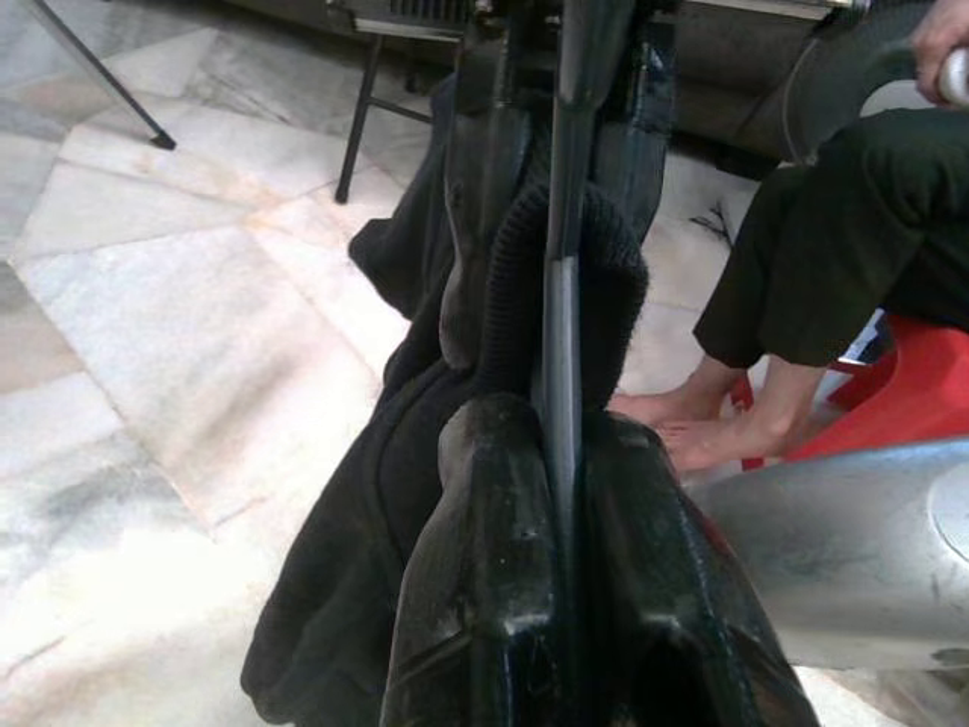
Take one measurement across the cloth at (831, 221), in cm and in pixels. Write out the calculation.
Actual size ≈ 26.6 cm
Endpoints: (831, 140), (831, 361)
Apparent size = 361 − 140 = 221 px
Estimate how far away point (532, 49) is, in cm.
11.5
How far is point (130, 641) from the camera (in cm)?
68.6
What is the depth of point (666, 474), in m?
0.071
